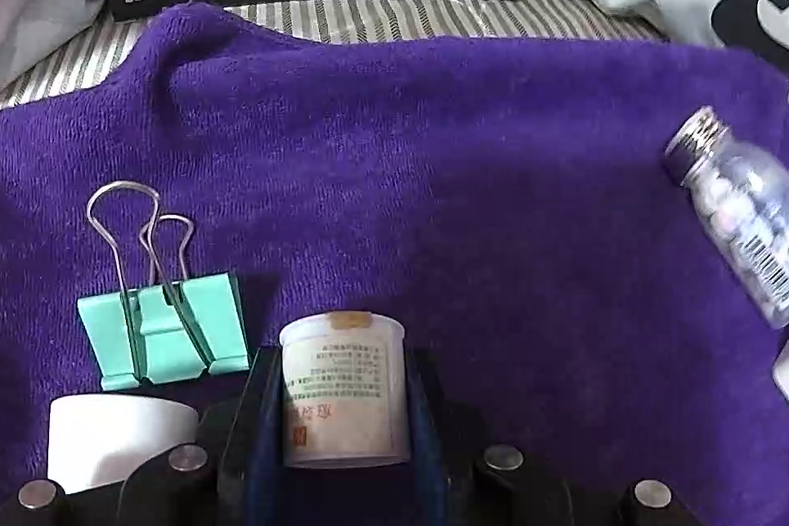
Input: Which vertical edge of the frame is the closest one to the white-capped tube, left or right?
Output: left
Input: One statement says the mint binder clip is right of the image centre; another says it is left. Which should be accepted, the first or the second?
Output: the second
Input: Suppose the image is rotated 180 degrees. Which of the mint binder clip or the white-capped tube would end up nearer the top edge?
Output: the white-capped tube
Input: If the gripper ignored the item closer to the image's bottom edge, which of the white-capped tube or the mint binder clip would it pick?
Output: the mint binder clip
